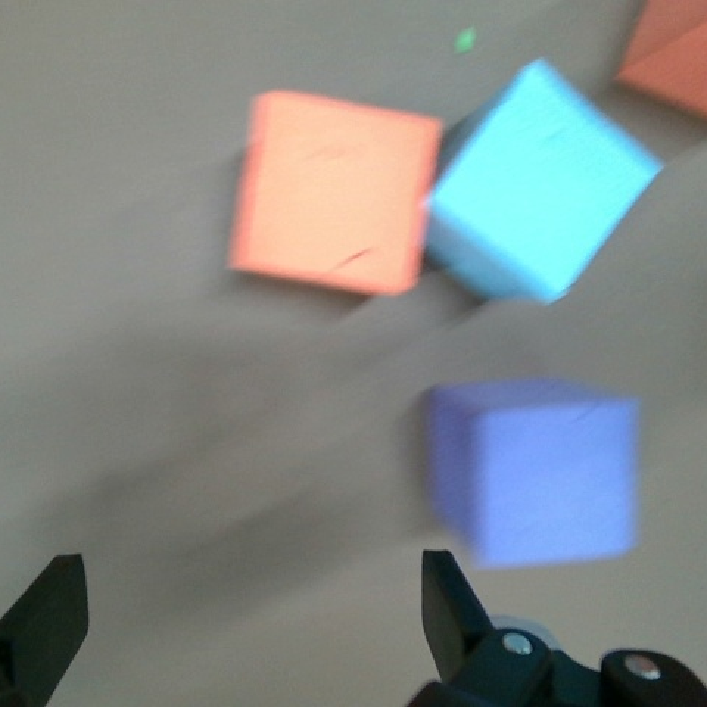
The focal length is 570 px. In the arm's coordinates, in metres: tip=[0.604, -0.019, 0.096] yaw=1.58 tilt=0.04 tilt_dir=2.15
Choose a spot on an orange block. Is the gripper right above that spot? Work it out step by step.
Orange block: at (336, 170)
Going straight down, the gripper lands at: (259, 463)
Offset right in the image ≈ 0.030 m
Offset up in the image ≈ 0.121 m
Image right, in the arm's axes = (cos(yaw), sin(yaw)) = (cos(1.58), sin(1.58)) = (-0.009, 1.000)
Image up, in the arm's axes = (-sin(yaw), cos(yaw)) = (-1.000, -0.009)
Move = offset right × image right + offset up × image up = 0.030 × (-0.009, 1.000) + 0.121 × (-1.000, -0.009) = (-0.121, 0.029) m
Target = tip + move = (0.604, -0.019) + (-0.121, 0.029) = (0.483, 0.010) m
Length of the move = √((-0.121)² + 0.029²) = 0.124 m
Lined up (within 0.02 m)? 0.124 ≥ 0.02, so no
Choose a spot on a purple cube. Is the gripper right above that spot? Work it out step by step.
Purple cube: at (532, 455)
Going straight down, the gripper lands at: (259, 463)
Offset right in the image ≈ 0.103 m
Offset up in the image ≈ 0.016 m
Image right, in the arm's axes = (cos(yaw), sin(yaw)) = (cos(1.58), sin(1.58)) = (-0.009, 1.000)
Image up, in the arm's axes = (-sin(yaw), cos(yaw)) = (-1.000, -0.009)
Move = offset right × image right + offset up × image up = 0.103 × (-0.009, 1.000) + 0.016 × (-1.000, -0.009) = (-0.017, 0.103) m
Target = tip + move = (0.604, -0.019) + (-0.017, 0.103) = (0.587, 0.084) m
Length of the move = √((-0.017)² + 0.103²) = 0.104 m
Lined up (within 0.02 m)? 0.104 ≥ 0.02, so no
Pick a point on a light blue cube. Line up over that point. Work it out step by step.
Light blue cube: at (542, 177)
Going straight down, the gripper lands at: (259, 463)
Offset right in the image ≈ 0.104 m
Offset up in the image ≈ 0.118 m
Image right, in the arm's axes = (cos(yaw), sin(yaw)) = (cos(1.58), sin(1.58)) = (-0.009, 1.000)
Image up, in the arm's axes = (-sin(yaw), cos(yaw)) = (-1.000, -0.009)
Move = offset right × image right + offset up × image up = 0.104 × (-0.009, 1.000) + 0.118 × (-1.000, -0.009) = (-0.119, 0.103) m
Target = tip + move = (0.604, -0.019) + (-0.119, 0.103) = (0.485, 0.084) m
Length of the move = √((-0.119)² + 0.103²) = 0.157 m
Already lined up (within 0.02 m)? 0.157 ≥ 0.02, so no
